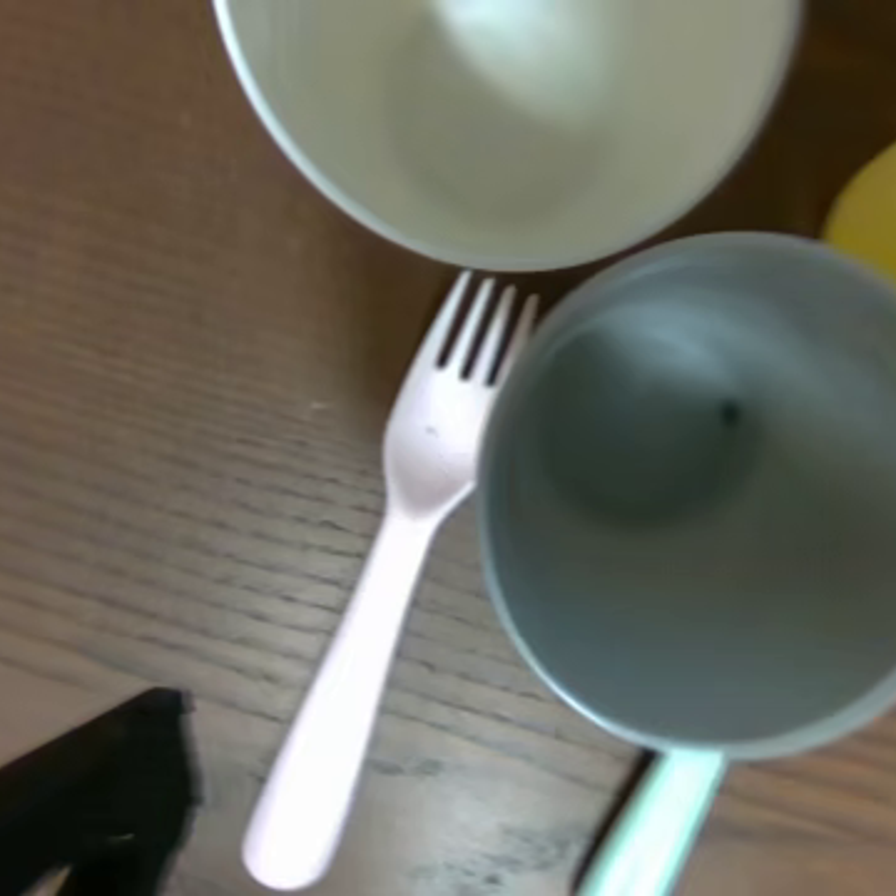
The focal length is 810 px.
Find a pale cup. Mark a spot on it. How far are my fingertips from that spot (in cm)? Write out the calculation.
Where the fingertips would meet: pixel (554, 736), depth ≈ 9.5 cm
Pale cup: pixel (735, 494), depth ≈ 19.9 cm
Ahead = object depth − fingertip depth = 19.9 − 9.5 = 10.4 cm
Right of the fingertips ≈ 4.3 cm
Down from the fingertips ≈ -2.3 cm
Total distance = √(ahead² + right² + down²) = √(10.4² + 4.3² + (-2.3)²) = 11.5 cm
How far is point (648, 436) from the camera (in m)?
0.199
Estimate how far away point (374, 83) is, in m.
0.181
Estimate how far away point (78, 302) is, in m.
0.182
